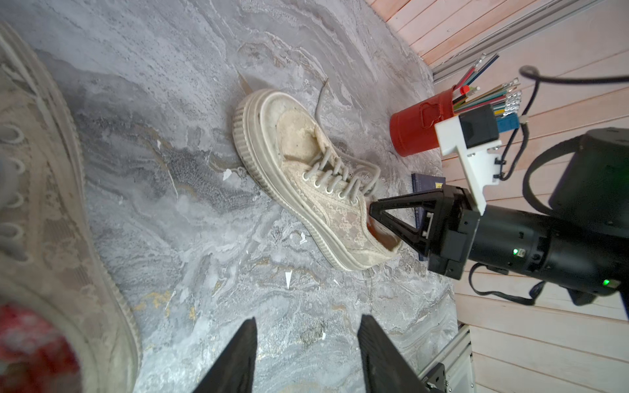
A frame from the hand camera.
<question>To focus on the beige sneaker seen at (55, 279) instead of the shoe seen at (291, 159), should a photographer set the lens farther or nearer?</question>
<answer>Nearer.</answer>
<question>To move the beige sneaker farther from the middle of the picture, which way would it have to go, left or right?</question>
<answer>Left.</answer>
<question>To tow the beige sneaker further from the centre of the photo, which side of it should the rope be tied to, left or right?</question>
<answer>Left.</answer>
<question>If the shoe and the beige sneaker were slid sideways until both sat on one line of sight from the camera, which would be hidden behind the other, the beige sneaker or the shoe?</question>
<answer>The shoe.</answer>
<question>If the items were numbered upward starting from the bottom of the picture, which of the shoe or the beige sneaker gets the smaller number?</question>
<answer>The beige sneaker.</answer>
